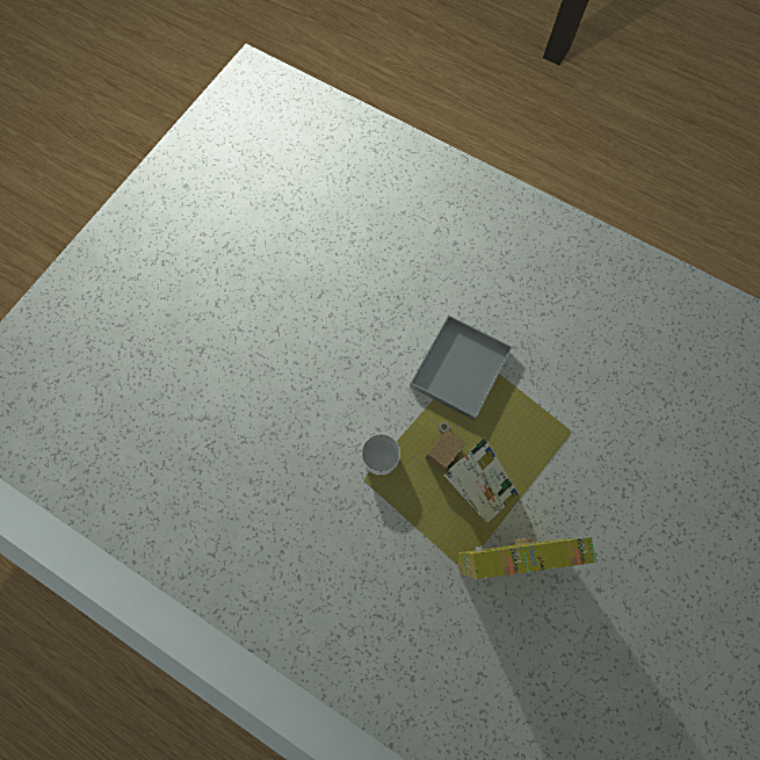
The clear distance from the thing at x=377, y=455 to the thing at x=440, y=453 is 2 inches.
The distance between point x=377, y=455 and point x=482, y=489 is 9 inches.
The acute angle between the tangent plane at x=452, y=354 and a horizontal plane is 0 deg.
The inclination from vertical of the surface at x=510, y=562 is 90 deg.
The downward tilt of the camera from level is 73 deg.
